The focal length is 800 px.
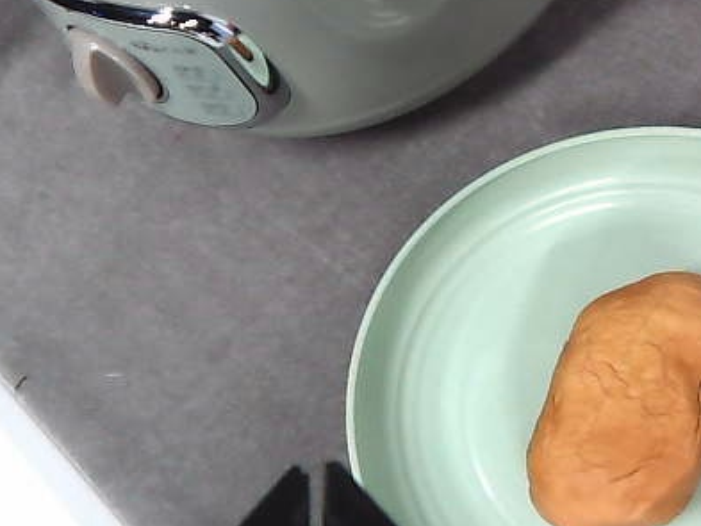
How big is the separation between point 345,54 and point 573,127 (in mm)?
106

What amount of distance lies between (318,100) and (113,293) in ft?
0.479

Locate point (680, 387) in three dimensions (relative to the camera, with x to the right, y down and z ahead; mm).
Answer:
(96, 37, 239)

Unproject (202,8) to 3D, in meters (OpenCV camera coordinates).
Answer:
(-0.047, -0.081, 0.259)

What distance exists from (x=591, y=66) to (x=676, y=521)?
0.587 feet

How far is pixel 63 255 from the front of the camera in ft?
1.293

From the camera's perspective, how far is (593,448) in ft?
0.803

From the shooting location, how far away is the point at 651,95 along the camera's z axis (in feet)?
1.073

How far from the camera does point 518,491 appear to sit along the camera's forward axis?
0.294m

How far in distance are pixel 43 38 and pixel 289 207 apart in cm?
18.7

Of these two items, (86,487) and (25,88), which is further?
(25,88)

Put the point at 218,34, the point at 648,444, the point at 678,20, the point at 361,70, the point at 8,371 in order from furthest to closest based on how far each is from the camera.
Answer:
the point at 8,371, the point at 678,20, the point at 361,70, the point at 218,34, the point at 648,444

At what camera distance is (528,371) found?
1.004 feet

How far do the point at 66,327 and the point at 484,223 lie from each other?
20.4 centimetres

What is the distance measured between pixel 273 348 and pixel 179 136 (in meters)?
0.121

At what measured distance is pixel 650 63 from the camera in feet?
1.086

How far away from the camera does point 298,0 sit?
257 mm

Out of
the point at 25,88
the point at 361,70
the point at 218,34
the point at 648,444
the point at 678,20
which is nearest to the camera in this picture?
the point at 648,444

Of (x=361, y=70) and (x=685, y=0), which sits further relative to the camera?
(x=685, y=0)

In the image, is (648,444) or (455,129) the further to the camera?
(455,129)

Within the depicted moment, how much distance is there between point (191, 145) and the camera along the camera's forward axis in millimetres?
389

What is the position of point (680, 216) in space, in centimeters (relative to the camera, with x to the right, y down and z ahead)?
(12.0, -1.7, 30.2)

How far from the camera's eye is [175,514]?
13.25 inches
